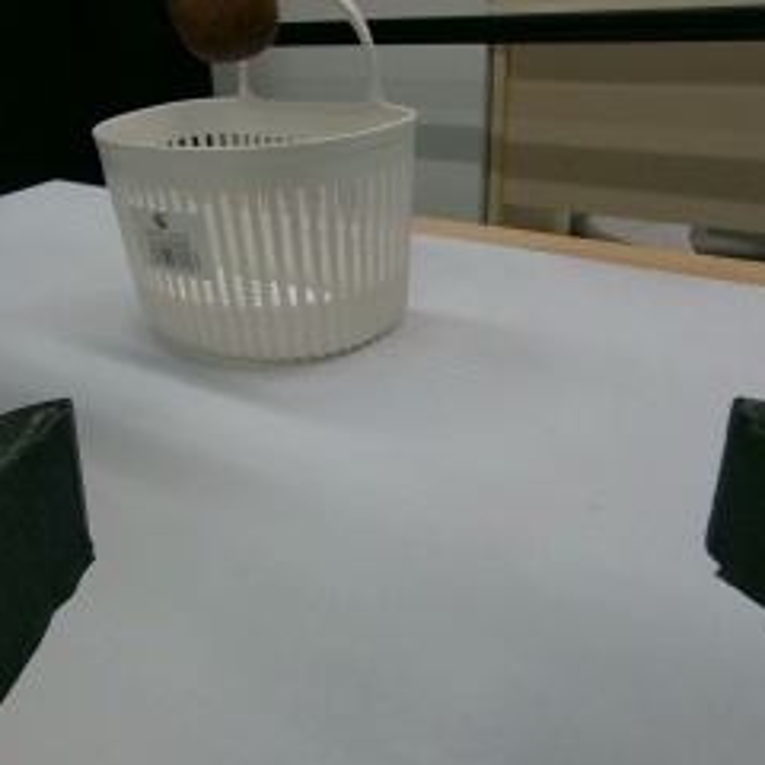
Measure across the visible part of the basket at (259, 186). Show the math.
Real size ≈ 14.8 cm
Edges: (136, 283), (413, 139)
Size in the image = √((413 − 136)² + (283 − 139)²) = 312 px
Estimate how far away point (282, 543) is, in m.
0.223
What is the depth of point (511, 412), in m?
0.281
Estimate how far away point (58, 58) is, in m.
1.113
